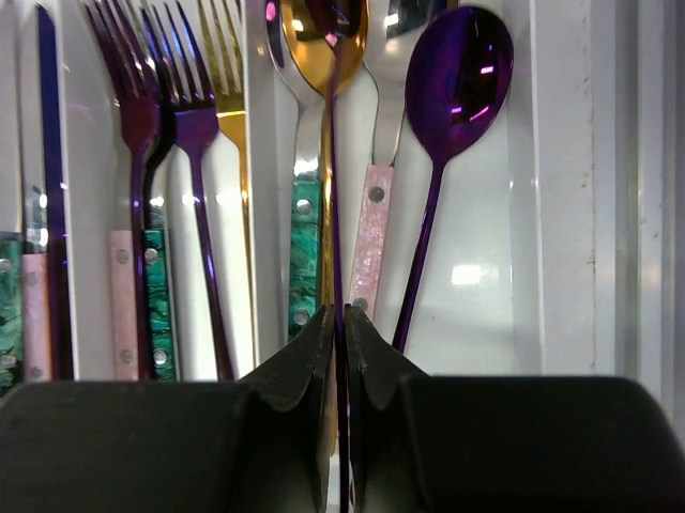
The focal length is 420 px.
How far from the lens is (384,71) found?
17.5 cm

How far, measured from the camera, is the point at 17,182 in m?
0.20

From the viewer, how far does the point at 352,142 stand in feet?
0.59

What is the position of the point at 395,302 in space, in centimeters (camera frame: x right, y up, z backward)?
(2.4, -2.1, -18.0)

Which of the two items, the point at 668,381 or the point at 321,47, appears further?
the point at 668,381

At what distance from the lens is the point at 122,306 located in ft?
0.63

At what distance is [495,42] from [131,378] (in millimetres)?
209

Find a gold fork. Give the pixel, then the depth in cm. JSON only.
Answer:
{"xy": [228, 64], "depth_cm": 18.2}

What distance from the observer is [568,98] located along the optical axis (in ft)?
0.55

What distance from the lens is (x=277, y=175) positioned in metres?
0.19

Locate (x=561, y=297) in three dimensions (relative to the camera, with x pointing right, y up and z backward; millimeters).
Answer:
(90, -17, -169)

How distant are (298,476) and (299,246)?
0.12 m

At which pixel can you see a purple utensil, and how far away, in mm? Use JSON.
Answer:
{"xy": [334, 192], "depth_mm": 180}

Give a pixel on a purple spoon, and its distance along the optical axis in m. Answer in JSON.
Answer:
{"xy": [462, 75], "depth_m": 0.156}

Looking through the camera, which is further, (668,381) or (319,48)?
(668,381)

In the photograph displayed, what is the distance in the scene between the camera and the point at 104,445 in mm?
31

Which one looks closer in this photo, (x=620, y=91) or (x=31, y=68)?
(x=620, y=91)

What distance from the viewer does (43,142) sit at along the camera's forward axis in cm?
20.1

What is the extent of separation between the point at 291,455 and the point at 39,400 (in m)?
0.04

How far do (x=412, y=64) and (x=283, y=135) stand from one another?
0.202 ft
